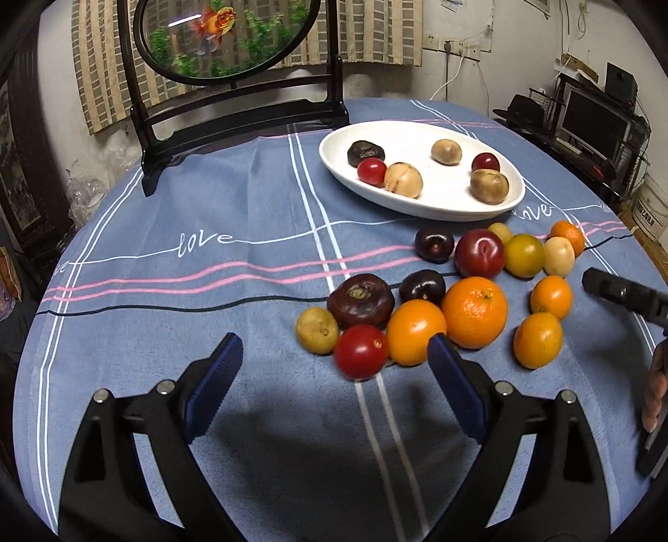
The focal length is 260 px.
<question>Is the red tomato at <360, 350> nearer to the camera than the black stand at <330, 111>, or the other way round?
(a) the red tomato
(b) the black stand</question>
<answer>(a) the red tomato</answer>
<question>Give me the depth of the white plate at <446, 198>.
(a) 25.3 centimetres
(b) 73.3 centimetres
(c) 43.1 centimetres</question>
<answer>(a) 25.3 centimetres</answer>
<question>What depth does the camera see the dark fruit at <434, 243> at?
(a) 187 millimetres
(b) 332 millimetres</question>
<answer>(a) 187 millimetres</answer>
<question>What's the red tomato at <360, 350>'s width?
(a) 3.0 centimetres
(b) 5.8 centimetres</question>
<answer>(a) 3.0 centimetres</answer>
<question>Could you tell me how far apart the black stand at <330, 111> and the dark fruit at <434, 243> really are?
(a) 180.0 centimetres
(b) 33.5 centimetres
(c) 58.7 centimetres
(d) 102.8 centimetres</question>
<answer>(b) 33.5 centimetres</answer>
